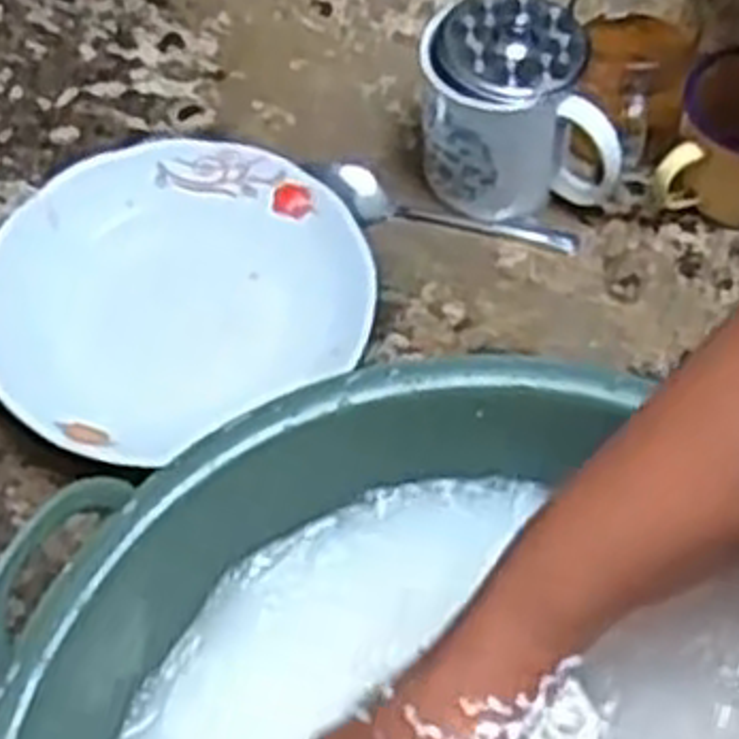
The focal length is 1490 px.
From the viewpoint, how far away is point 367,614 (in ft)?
2.019

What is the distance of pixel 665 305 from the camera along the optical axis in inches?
30.66

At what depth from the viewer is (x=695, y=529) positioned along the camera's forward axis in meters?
0.467

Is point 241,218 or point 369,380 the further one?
point 241,218

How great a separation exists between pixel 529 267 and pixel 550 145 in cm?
6.9

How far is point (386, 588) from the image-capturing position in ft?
2.028

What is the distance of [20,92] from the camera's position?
0.870 meters

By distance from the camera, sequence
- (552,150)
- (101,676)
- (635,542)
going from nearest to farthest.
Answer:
(635,542) → (101,676) → (552,150)

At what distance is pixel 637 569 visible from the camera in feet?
1.570

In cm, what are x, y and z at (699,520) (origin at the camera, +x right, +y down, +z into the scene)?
(10.4, 4.8, 46.6)

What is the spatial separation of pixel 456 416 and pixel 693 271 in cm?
23.8

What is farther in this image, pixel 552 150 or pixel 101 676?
pixel 552 150

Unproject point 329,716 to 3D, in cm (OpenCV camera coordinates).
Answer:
(-1.6, 14.0, 60.4)

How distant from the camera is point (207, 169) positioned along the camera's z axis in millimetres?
801

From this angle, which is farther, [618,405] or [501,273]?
[501,273]

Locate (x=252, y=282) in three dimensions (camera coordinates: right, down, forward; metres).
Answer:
(-0.061, -0.046, 0.777)

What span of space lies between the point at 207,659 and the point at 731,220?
37.7 centimetres

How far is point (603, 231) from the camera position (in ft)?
2.639

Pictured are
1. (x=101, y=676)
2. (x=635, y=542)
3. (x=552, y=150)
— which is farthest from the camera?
(x=552, y=150)

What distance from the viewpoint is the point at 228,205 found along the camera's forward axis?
2.612 feet

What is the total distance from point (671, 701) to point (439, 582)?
105 mm

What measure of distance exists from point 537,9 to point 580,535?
360 millimetres

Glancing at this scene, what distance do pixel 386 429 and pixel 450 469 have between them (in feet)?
0.117
